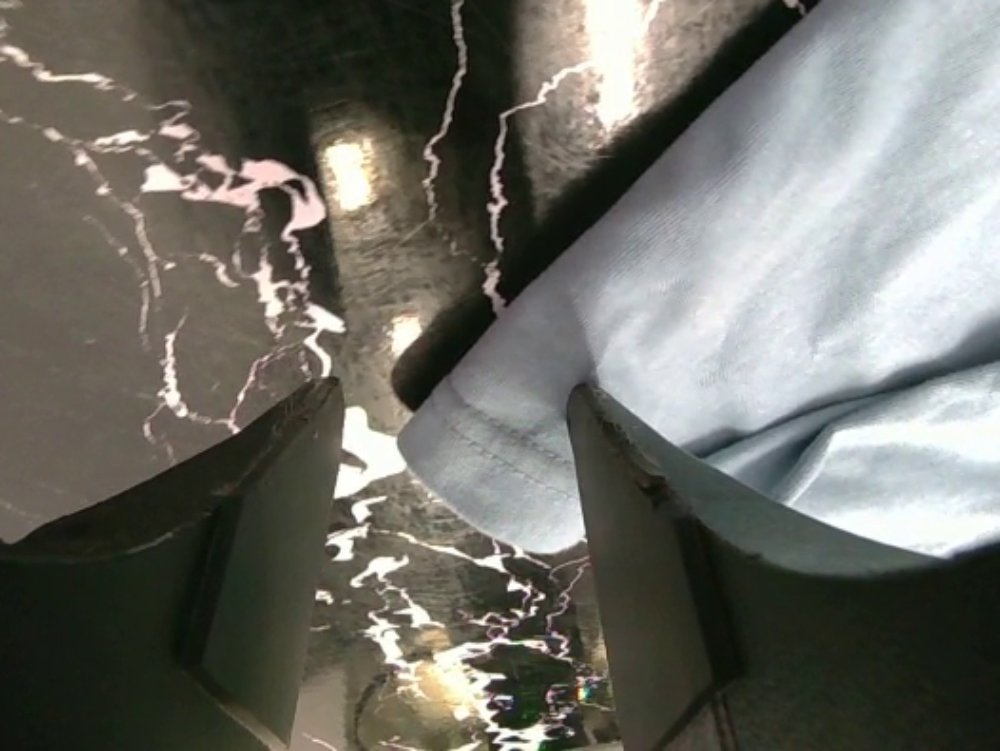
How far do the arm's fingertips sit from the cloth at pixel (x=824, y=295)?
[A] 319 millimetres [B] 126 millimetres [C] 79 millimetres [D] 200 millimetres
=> [C]
